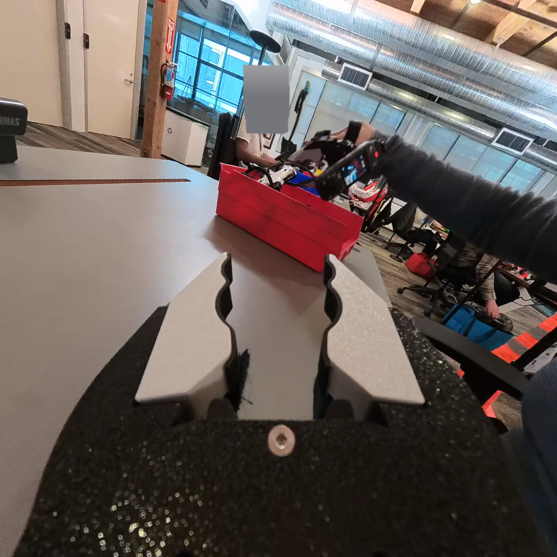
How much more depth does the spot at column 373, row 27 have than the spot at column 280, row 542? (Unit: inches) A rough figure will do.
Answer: 138 inches
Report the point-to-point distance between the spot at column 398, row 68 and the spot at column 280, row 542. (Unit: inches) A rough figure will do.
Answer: 235 inches
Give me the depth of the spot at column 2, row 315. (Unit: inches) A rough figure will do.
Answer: 7 inches
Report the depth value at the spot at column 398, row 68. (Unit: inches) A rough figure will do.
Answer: 163 inches
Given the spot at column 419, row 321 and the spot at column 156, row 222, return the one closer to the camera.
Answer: the spot at column 156, row 222
